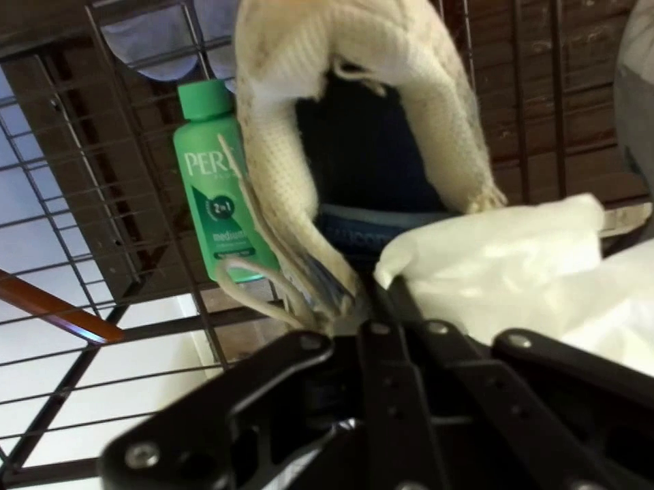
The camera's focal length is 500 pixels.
<question>what depth is the white crumpled napkin @ (507, 265) at
A. 0.342 m B. 0.231 m C. 0.156 m D. 0.105 m</question>
<answer>C</answer>
<question>what depth is pixel (418, 241) at
A. 0.156 m B. 0.106 m</question>
<answer>A</answer>
<question>what depth is pixel (389, 393) at
A. 0.171 m B. 0.305 m C. 0.096 m</question>
<answer>C</answer>
<question>what depth is pixel (60, 206) at
A. 0.595 m B. 1.002 m</question>
<answer>A</answer>
<question>what depth is pixel (396, 235) at
A. 0.092 m B. 0.162 m C. 0.053 m</question>
<answer>B</answer>
<question>what depth is pixel (151, 295) at
A. 0.343 m B. 0.199 m C. 1.023 m D. 0.592 m</question>
<answer>D</answer>
